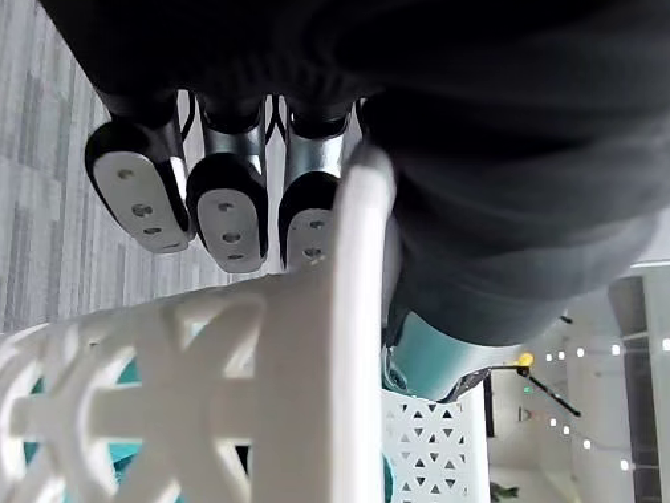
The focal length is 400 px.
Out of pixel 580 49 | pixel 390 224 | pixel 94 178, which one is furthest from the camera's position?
pixel 94 178

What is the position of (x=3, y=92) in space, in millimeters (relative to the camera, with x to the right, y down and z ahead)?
(-577, -275, 704)

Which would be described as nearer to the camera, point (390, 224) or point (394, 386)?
point (390, 224)

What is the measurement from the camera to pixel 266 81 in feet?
0.234

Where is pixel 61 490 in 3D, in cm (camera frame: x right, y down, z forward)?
(-5.3, 4.6, 7.3)

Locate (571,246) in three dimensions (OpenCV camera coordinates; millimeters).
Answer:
(38, -1, 66)

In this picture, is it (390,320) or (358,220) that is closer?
(358,220)

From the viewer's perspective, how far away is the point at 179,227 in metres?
0.123

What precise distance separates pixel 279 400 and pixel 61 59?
999 millimetres

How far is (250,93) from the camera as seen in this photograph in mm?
76

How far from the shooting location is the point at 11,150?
70.6 cm

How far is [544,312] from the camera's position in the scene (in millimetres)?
78

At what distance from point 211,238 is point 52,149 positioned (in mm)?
842

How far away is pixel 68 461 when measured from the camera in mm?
74

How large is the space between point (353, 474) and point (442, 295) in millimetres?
39

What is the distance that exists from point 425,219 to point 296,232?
2.04 inches

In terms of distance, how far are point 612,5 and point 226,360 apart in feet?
0.224

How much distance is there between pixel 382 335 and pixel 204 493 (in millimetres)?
50

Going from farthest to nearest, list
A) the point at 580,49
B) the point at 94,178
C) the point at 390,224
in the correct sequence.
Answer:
the point at 94,178 → the point at 390,224 → the point at 580,49

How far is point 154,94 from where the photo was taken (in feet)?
0.268

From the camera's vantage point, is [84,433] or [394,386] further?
[394,386]

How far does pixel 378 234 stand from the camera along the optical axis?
0.063 metres

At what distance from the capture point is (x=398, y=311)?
8.5 cm
